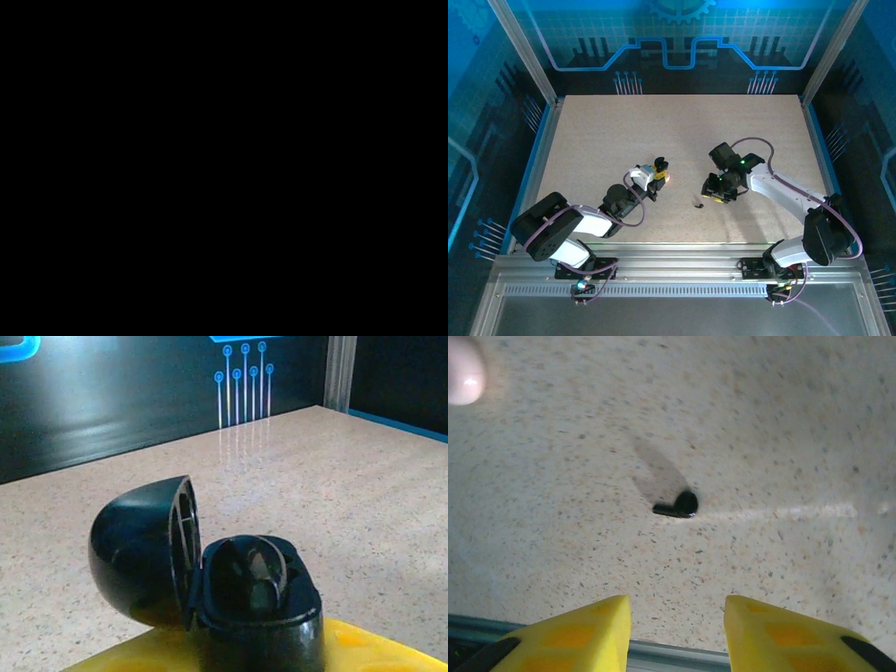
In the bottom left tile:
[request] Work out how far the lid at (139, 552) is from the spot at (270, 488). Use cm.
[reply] About 46.5 cm apart.
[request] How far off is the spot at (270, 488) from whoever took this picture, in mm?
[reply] I'd say 522 mm.
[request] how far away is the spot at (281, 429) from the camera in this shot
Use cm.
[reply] 71.6 cm.
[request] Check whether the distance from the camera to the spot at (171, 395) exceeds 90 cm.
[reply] no
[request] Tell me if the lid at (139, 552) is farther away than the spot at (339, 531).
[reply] no
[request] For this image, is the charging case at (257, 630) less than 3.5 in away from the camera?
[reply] yes
